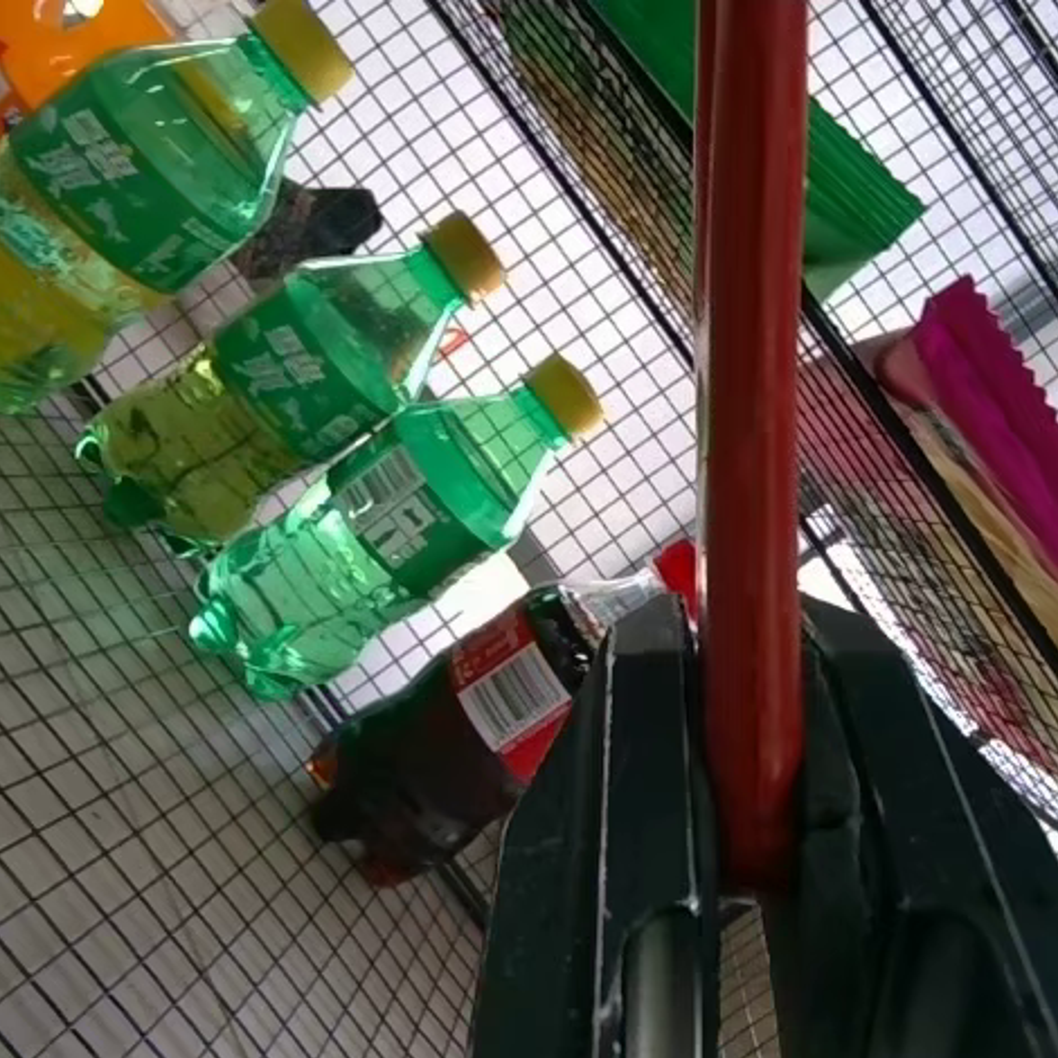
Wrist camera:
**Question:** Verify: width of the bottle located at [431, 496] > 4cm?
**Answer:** Yes.

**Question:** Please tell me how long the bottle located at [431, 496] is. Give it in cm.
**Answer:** Maybe 15.8cm.

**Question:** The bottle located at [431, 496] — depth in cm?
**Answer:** 29.3cm from the camera.

